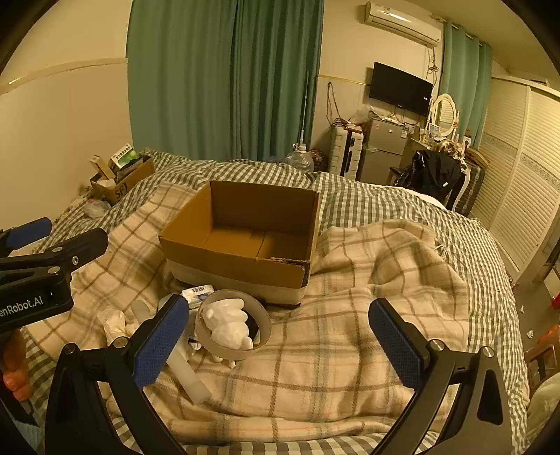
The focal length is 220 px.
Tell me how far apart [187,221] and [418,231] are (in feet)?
1.453

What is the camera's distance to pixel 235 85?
190.8 centimetres

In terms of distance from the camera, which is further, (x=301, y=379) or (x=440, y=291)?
(x=440, y=291)

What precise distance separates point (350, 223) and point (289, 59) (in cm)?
225.7

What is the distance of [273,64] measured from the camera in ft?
5.889

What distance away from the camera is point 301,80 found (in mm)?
1880

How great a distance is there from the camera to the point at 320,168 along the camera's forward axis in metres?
2.122

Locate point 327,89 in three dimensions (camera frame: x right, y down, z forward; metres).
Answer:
(0.504, -1.547, 1.878)

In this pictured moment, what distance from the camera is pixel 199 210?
387 mm

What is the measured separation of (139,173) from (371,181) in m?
2.025

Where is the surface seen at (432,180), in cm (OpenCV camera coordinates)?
(103.7, -36.5, 116.2)

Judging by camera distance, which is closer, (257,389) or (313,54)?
(257,389)

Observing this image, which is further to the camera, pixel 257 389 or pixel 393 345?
pixel 257 389

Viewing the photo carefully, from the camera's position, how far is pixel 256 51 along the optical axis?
5.549 feet

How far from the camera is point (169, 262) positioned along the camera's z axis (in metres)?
0.303

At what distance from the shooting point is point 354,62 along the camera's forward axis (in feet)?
5.343

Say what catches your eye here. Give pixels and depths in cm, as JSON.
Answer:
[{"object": "blue-white tissue pack", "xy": [198, 292], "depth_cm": 26.1}, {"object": "white tube bottle", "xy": [188, 377], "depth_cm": 16.9}, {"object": "white figurine", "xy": [231, 324], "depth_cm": 21.8}]

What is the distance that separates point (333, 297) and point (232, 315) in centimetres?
15.6
